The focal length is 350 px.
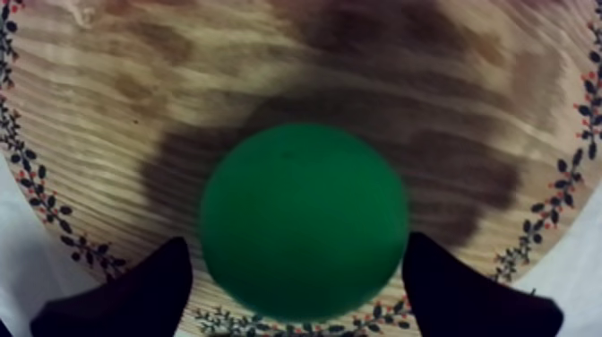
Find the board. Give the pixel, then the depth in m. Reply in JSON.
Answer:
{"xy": [269, 73], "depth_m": 0.120}

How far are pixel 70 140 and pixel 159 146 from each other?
45mm

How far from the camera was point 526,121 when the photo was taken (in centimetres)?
12.3

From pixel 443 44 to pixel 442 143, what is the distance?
3.9 cm

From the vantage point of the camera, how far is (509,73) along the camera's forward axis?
116 millimetres

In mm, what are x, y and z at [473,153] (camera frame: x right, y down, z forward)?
(66, -7, 131)

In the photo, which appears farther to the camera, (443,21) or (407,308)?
(407,308)

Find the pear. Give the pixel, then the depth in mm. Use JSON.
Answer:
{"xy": [303, 220], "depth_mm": 89}

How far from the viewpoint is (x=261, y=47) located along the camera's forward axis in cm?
11.6

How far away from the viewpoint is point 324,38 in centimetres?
11.5

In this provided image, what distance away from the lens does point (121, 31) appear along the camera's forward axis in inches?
4.36

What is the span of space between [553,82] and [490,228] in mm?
71

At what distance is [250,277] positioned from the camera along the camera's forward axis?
0.094 m

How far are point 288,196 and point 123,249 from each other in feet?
0.352

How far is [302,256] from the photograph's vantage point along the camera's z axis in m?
0.090

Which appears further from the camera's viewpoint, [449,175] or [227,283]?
[449,175]

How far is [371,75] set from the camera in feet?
0.394

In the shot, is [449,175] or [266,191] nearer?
[266,191]

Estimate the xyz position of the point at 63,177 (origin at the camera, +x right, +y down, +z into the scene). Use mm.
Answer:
(-115, 4, 132)
